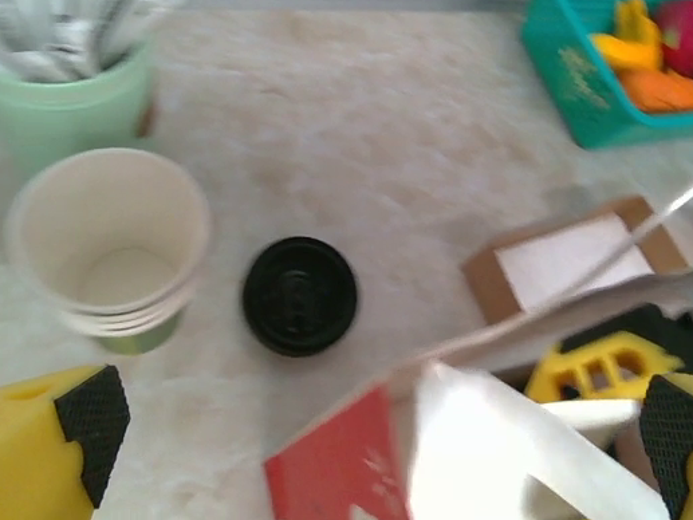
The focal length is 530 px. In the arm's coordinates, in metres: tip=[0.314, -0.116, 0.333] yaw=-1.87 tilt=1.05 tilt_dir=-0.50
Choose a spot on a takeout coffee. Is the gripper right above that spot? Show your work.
Takeout coffee: pixel (299, 295)
Where the gripper would land: (221, 495)
Offset right in the image ≈ 0.036 m
Offset up in the image ≈ 0.139 m
Image right, in the arm's axes = (cos(yaw), sin(yaw)) = (cos(-1.87), sin(-1.87)) = (-0.295, -0.956)
Image up, in the arm's axes = (-sin(yaw), cos(yaw)) = (0.956, -0.295)
Move = offset right × image right + offset up × image up = 0.036 × (-0.295, -0.956) + 0.139 × (0.956, -0.295) = (0.122, -0.075) m
New position = tip + move = (0.314, -0.116) + (0.122, -0.075) = (0.436, -0.191) m
Distance to move = √(0.122² + (-0.075)²) = 0.143 m
Lined up (within 0.02 m)? 0.143 ≥ 0.02, so no
